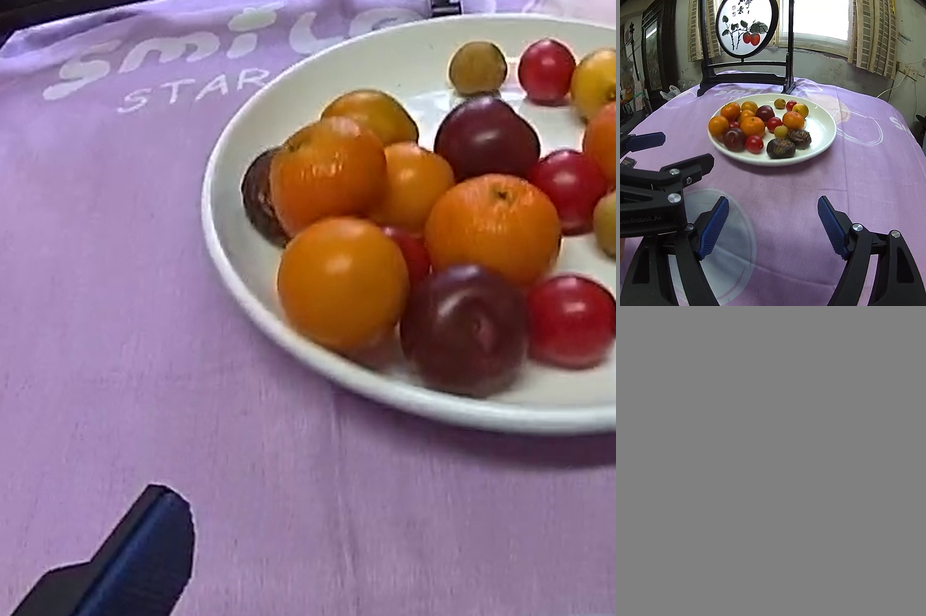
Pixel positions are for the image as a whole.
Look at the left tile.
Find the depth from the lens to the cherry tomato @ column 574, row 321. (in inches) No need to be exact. 8 inches
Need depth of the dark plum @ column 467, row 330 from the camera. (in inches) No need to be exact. 8 inches
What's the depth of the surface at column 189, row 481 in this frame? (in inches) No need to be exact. 9 inches
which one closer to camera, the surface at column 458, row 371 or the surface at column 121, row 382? the surface at column 458, row 371
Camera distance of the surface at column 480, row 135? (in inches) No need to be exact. 10 inches
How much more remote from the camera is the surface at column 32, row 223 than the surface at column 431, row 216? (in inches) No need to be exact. 4 inches
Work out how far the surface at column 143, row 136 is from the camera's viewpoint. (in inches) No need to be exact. 14 inches
